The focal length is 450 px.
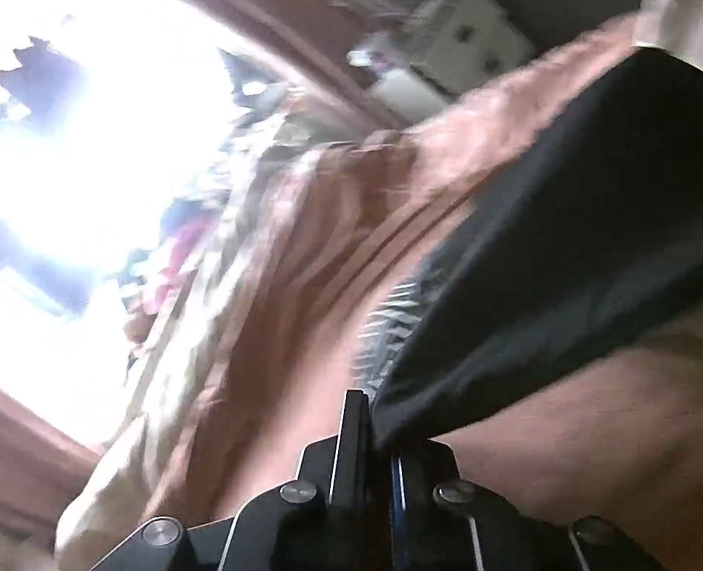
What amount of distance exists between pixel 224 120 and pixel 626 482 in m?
1.819

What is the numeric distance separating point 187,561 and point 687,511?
0.138 meters

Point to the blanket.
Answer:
(323,265)

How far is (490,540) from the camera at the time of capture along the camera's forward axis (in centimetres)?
6.2

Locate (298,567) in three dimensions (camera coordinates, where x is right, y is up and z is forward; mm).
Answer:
(-9, -47, 66)

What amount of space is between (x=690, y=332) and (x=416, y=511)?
127 mm

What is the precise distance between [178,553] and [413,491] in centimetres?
4.6

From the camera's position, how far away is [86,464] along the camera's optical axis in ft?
4.024

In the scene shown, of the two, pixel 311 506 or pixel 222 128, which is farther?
pixel 222 128

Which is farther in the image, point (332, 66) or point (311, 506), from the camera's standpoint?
point (332, 66)

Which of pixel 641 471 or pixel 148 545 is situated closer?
pixel 148 545

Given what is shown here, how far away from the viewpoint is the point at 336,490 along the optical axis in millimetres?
83

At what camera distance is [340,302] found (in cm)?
50.4

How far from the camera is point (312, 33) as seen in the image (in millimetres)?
1293

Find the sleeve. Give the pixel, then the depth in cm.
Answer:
(635, 236), 10.8 cm

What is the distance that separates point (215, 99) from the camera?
1675mm

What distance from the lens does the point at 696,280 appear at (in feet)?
0.313

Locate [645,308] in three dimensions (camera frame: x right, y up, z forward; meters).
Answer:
(0.075, -0.006, 0.099)

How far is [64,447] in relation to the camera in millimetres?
1218
